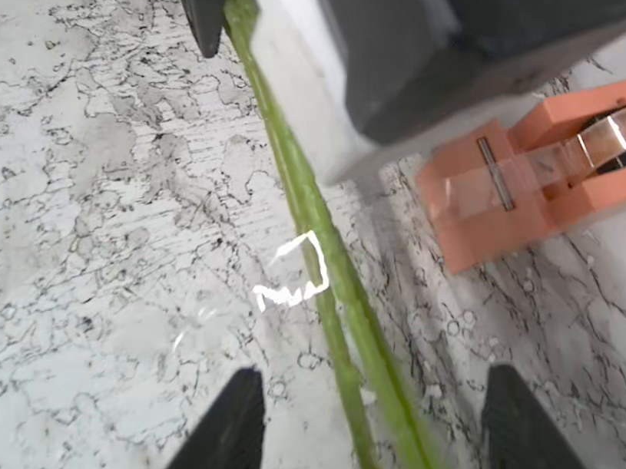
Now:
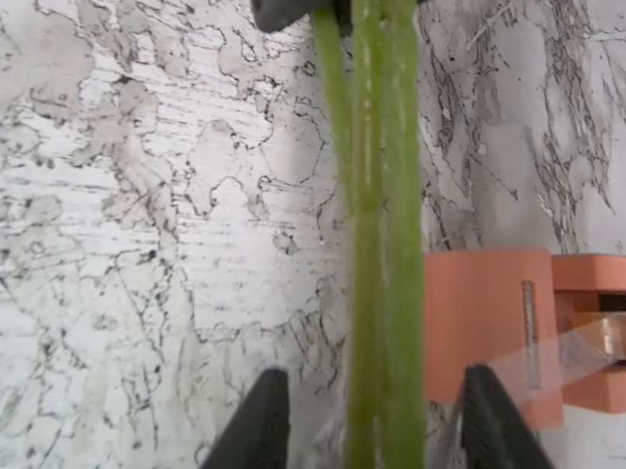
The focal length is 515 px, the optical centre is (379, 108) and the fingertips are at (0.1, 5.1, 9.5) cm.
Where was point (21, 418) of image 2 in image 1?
[170, 369]
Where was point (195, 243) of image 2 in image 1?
[247, 223]
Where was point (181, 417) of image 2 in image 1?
[279, 339]
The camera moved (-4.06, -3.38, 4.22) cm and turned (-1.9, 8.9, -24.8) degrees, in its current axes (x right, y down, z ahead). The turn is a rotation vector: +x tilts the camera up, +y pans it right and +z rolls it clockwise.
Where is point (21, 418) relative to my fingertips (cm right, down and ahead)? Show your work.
Same point in image 1: (170, 369)
Lens distortion: small
With the camera's turn undone = (170, 369) rotated by (1.9, -8.9, 24.8) degrees = (-22, 234)
Disparity in y = 234 - 418 = -184 px
Pixels from centre = 234 - 108 = 126 px
Depth = (focal length * move down - pixels from centre * move ahead) / disparity = (515 * (-3.38) - 126 * 4.22) / (-184) = (-1740.7 - 531.72) / (-184) = -2272.42 / (-184) = 12.4 cm
Right of the camera ≈ -8.7 cm
Down from the camera ≈ 7.0 cm
Offset = (right, down, depth) - fingertips = (-8.7, 7.0, 12.4) - (0.1, 5.1, 9.5) = (-8.8, 1.9, 2.9) cm
Between the fingers? no
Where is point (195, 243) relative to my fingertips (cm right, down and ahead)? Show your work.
Same point in image 1: (247, 223)
Lens distortion: small
With the camera's turn undone = (247, 223) rotated by (1.9, -8.9, 24.8) degrees = (125, 125)
Disparity in y = 125 - 243 = -118 px
Pixels from centre = 125 - 108 = 17 px
Depth = (focal length * move down - pixels from centre * move ahead) / disparity = (515 * (-3.38) - 17 * 4.22) / (-118) = (-1740.7 - 71.74) / (-118) = -1812.44 / (-118) = 15.4 cm
Right of the camera ≈ -5.5 cm
Down from the camera ≈ 3.8 cm
Offset = (right, down, depth) - fingertips = (-5.5, 3.8, 15.4) - (0.1, 5.1, 9.5) = (-5.6, -1.3, 5.9) cm
Between the fingers? no
